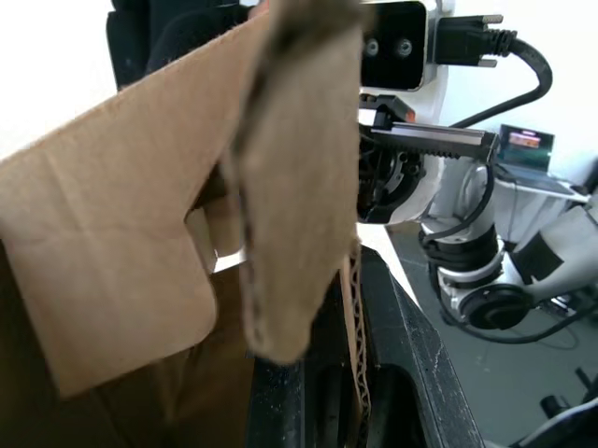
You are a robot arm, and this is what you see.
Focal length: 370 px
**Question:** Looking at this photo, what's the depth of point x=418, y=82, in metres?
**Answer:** 0.164 m

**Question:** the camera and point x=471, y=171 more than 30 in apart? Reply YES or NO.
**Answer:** NO

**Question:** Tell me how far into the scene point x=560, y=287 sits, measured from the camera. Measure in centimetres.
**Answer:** 32.5 cm

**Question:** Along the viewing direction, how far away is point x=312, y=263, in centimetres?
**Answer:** 6.5 cm

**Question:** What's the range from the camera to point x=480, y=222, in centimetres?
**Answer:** 28.4 cm

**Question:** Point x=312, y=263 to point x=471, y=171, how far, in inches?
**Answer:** 9.4 in

